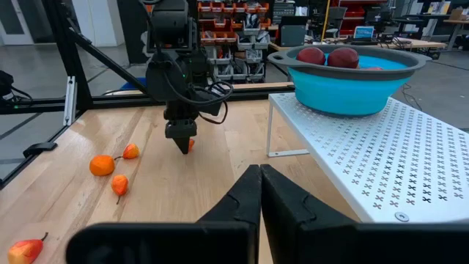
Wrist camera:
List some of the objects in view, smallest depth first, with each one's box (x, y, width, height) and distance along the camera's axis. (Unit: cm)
- white perforated metal stand: [267, 93, 202, 130]; 25.8 cm
- blue collapsible bowl: [268, 45, 158, 71]; 31.0 cm
- dark red apple: [328, 48, 31, 20]; 37.1 cm
- dark red apple: [297, 47, 29, 18]; 38.5 cm
- white perforated metal stand: [267, 103, 42, 55]; 51.7 cm
- orange storage bin: [215, 32, 12, 13]; 231.5 cm
- orange storage bin: [226, 32, 12, 11]; 231.9 cm
- orange storage bin: [260, 18, 11, 10]; 232.1 cm
- gray office chair: [326, 7, 21, 31]; 354.9 cm

